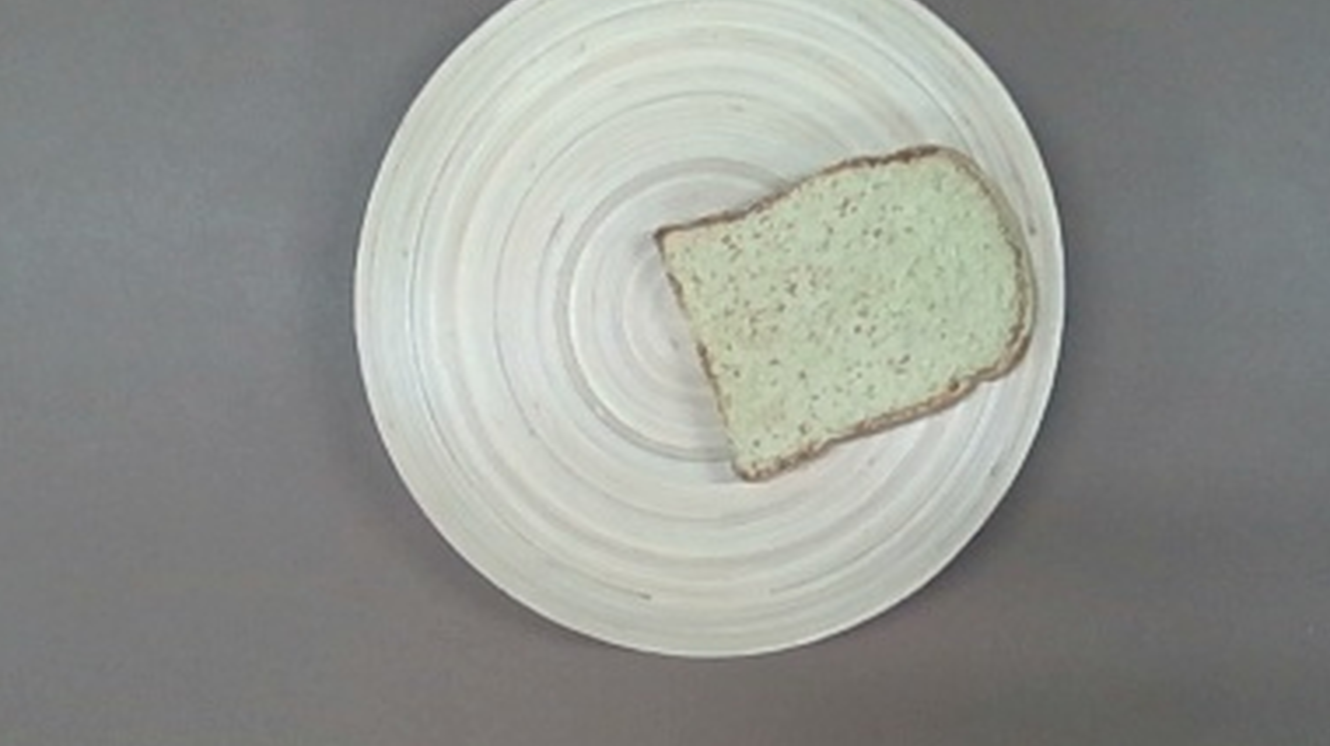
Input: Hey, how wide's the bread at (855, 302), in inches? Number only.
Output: 5.6
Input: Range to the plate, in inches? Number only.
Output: 22.9
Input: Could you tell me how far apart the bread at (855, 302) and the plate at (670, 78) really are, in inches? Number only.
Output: 4.9
